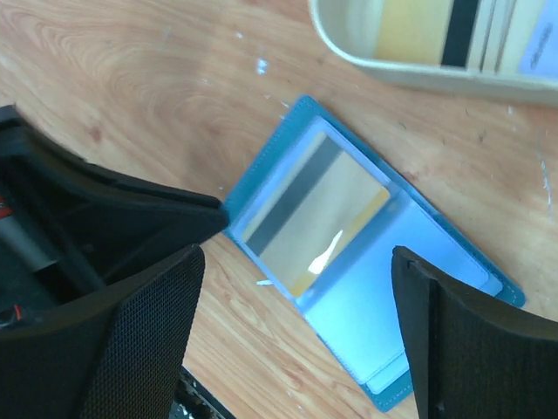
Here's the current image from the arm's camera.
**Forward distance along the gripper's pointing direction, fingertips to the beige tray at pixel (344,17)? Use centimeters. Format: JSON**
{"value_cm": 12.4}

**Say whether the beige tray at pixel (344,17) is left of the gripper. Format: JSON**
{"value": false}

